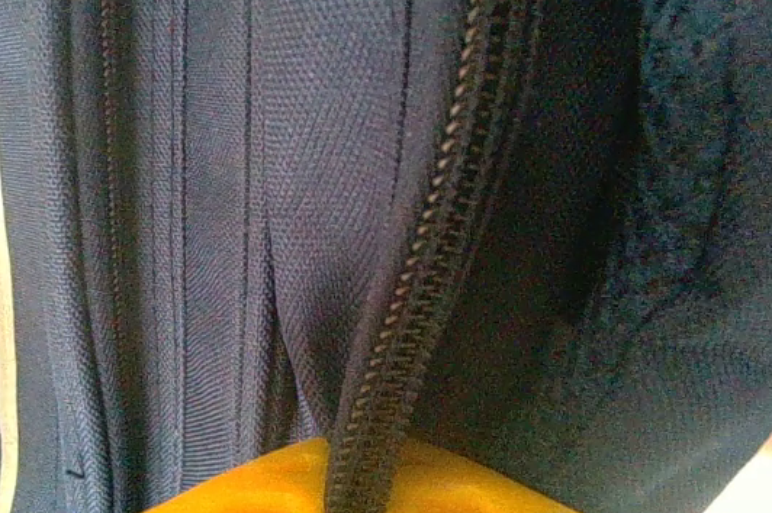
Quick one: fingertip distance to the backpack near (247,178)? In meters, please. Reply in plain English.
Estimated at 0.049 metres.
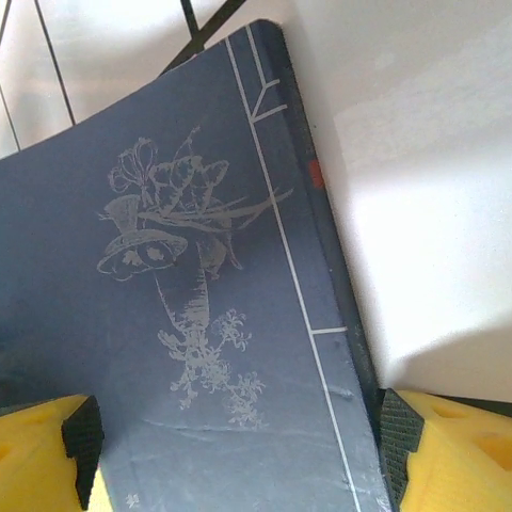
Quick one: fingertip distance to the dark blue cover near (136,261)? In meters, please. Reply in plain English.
Estimated at 0.057 metres.
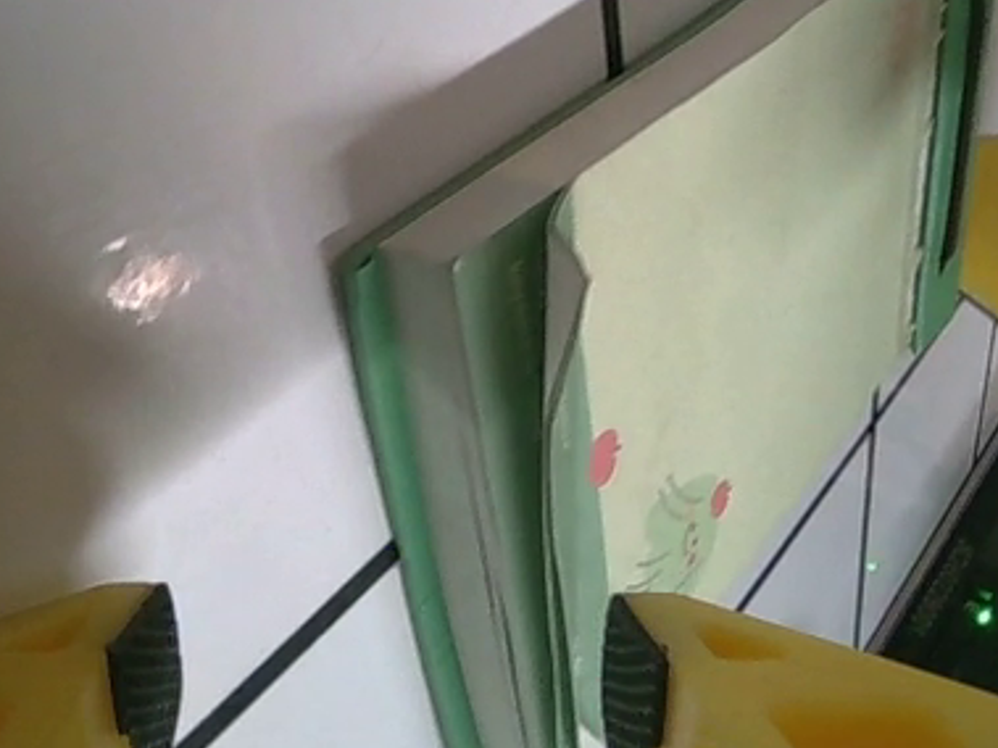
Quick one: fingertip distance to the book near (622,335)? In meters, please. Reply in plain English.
Estimated at 0.050 metres.
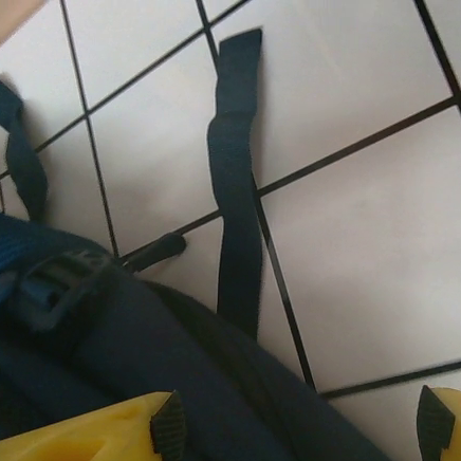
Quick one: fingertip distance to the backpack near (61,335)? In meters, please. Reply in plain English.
Estimated at 0.115 metres.
